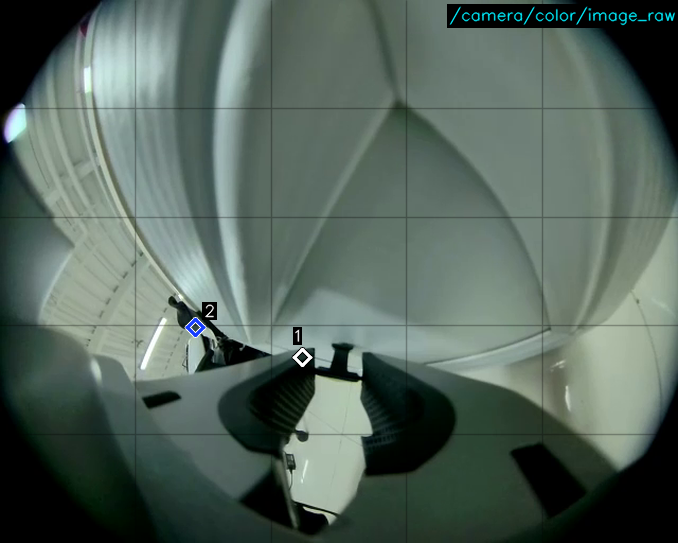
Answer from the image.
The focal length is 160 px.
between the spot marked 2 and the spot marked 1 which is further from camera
spot marked 2

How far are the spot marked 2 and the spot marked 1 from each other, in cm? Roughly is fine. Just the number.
139

